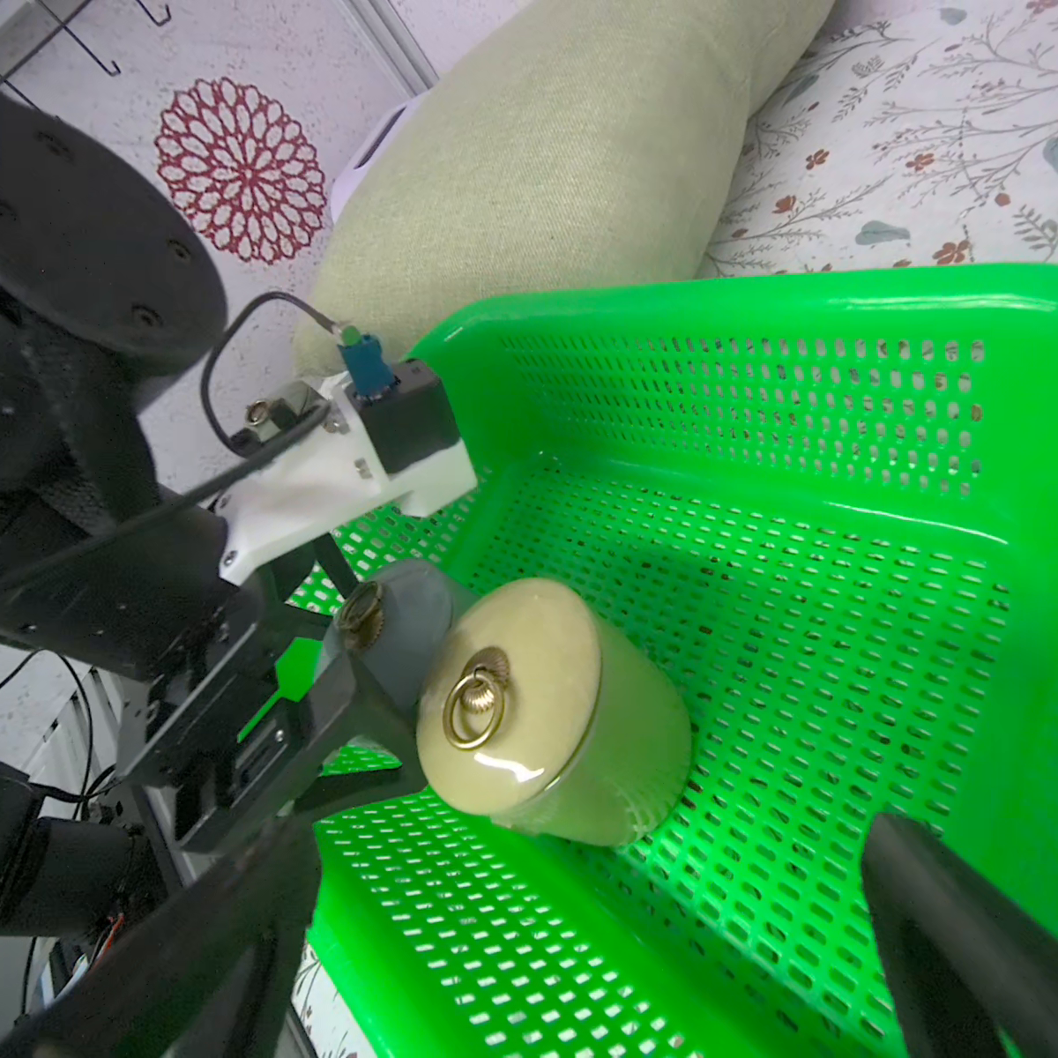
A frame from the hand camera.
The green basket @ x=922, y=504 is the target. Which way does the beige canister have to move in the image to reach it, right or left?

right

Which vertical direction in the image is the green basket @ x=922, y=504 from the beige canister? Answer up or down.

up

